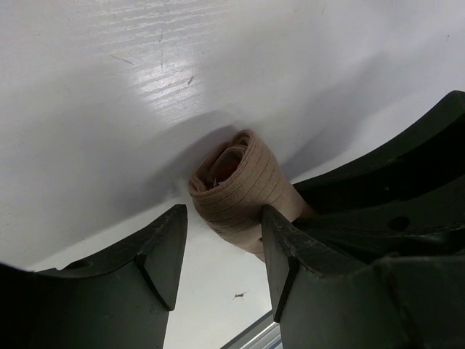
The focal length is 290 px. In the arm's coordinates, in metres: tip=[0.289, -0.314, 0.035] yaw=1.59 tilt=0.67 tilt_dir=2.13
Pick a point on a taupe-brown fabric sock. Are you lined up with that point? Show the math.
Taupe-brown fabric sock: at (229, 203)
Spot straight below the gripper: (223, 209)
Offset right in the picture ≈ -0.001 m
Offset up in the picture ≈ 0.010 m
Picture right, in the arm's axes = (cos(yaw), sin(yaw)) = (cos(1.59), sin(1.59)) = (-0.019, 1.000)
Picture up, in the arm's axes = (-sin(yaw), cos(yaw)) = (-1.000, -0.019)
Move = offset right × picture right + offset up × picture up = -0.001 × (-0.019, 1.000) + 0.010 × (-1.000, -0.019) = (-0.010, -0.001) m
New position = tip + move = (0.289, -0.314) + (-0.010, -0.001) = (0.279, -0.315) m
Length of the move = √((-0.010)² + (-0.001)²) = 0.010 m
Lined up (within 0.02 m)? 0.010 < 0.02, so yes
